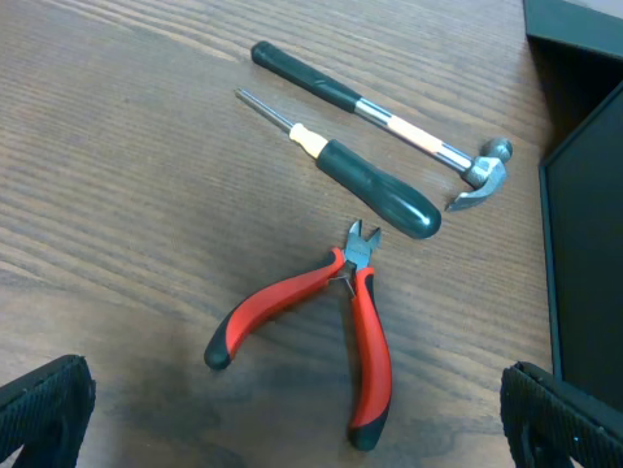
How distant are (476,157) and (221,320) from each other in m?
0.181

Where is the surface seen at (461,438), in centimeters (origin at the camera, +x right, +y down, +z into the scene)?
(6.5, 8.9, 18.4)

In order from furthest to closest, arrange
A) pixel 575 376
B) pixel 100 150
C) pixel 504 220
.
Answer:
pixel 504 220 → pixel 100 150 → pixel 575 376

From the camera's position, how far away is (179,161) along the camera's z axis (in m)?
0.232

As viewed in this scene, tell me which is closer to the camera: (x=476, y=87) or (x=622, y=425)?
(x=622, y=425)

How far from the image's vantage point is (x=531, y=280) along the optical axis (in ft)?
0.772

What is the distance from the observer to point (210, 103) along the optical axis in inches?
10.19

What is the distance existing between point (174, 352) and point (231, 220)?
0.237 ft

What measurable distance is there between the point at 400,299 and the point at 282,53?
17.9 centimetres

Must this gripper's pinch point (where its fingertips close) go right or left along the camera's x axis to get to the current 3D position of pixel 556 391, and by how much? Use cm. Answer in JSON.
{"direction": "right", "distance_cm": 4.9}

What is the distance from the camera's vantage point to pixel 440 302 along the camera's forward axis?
217mm

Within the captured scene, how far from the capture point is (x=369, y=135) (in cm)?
27.0

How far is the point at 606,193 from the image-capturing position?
0.200 metres

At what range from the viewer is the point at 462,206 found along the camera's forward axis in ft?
0.824

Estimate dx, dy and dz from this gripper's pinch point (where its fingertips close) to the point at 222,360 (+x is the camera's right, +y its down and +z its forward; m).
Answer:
(-0.033, 0.018, 0.075)

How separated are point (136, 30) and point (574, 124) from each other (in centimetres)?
32.1

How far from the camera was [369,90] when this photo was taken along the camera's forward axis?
29.4 centimetres

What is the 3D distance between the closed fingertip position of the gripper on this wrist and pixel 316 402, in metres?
0.094

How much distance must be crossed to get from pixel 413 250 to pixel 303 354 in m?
0.085

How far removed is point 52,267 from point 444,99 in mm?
267

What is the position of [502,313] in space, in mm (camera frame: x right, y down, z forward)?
(99, 42, 221)

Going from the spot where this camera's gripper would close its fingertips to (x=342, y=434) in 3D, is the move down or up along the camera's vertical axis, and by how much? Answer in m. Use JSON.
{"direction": "down", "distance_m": 0.050}

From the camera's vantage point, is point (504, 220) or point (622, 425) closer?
point (622, 425)

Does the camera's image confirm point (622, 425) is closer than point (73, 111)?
Yes

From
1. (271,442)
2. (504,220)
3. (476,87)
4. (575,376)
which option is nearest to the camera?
(271,442)

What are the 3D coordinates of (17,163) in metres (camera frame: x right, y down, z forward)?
(-0.152, -0.037, 0.212)

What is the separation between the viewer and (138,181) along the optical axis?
0.220m
